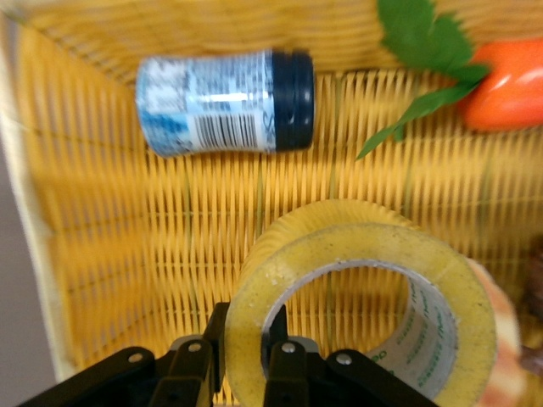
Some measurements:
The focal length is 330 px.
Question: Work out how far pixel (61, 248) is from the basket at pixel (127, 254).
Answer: approximately 0.041 meters

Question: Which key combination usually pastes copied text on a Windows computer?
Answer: Ctrl+V

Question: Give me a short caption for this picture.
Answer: Gripper reaching over a basket of assorted items

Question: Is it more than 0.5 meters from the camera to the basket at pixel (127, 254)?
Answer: no

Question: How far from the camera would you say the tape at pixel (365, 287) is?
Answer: approximately 0.207 meters

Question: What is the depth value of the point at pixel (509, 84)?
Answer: approximately 0.145 meters

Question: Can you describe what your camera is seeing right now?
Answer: I see a yellow woven basket holding a roll of tape, a small blue container with a dark lid and a shiny orange-red item with green leaves, with my black gripper at the bottom.

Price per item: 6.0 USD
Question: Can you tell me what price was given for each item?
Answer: 6.0 USD

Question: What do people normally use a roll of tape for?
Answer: It is used for sealing boxes and sticking things together.

